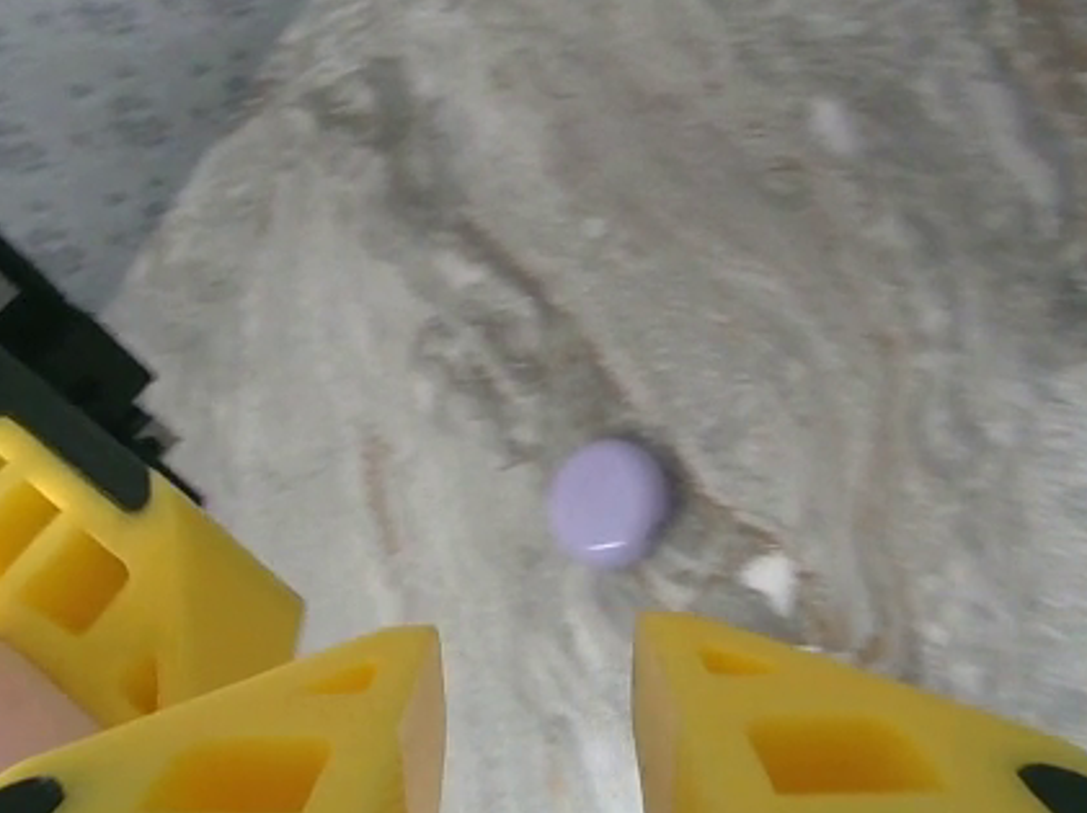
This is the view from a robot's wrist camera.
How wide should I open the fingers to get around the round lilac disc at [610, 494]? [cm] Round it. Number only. 5
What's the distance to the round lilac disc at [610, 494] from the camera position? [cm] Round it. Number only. 38
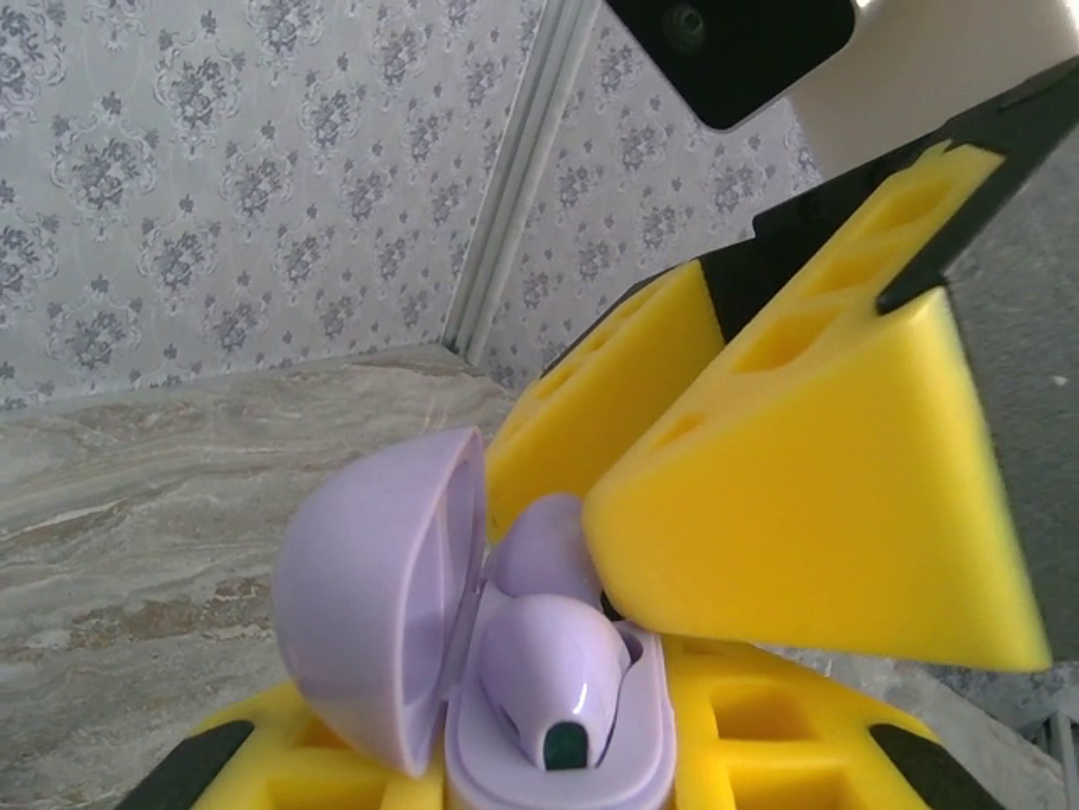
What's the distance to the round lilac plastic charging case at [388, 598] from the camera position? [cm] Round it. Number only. 5
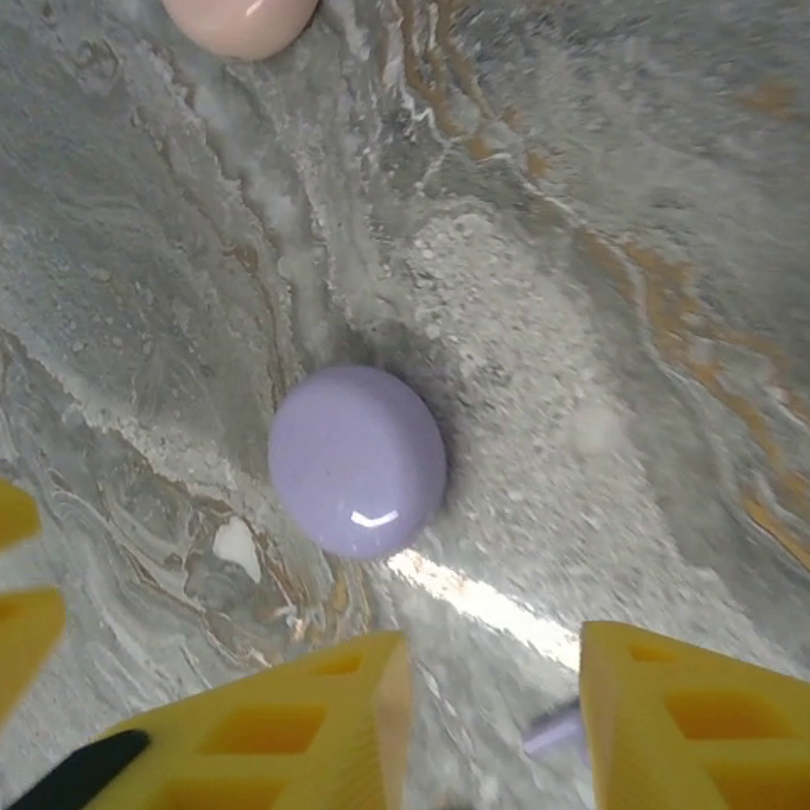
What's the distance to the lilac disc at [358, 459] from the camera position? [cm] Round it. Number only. 16
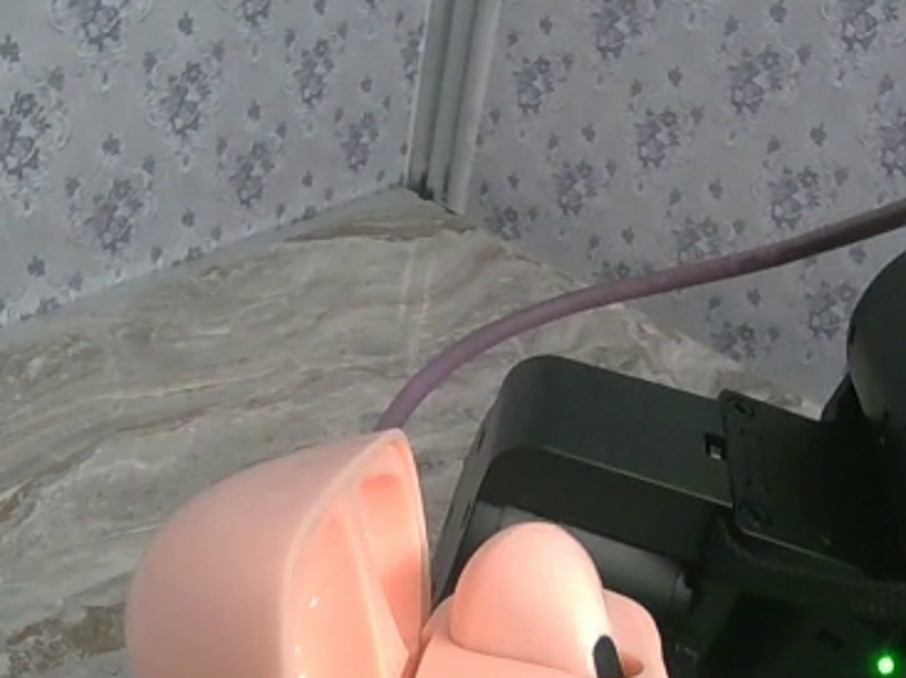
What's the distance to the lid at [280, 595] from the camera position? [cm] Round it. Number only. 6
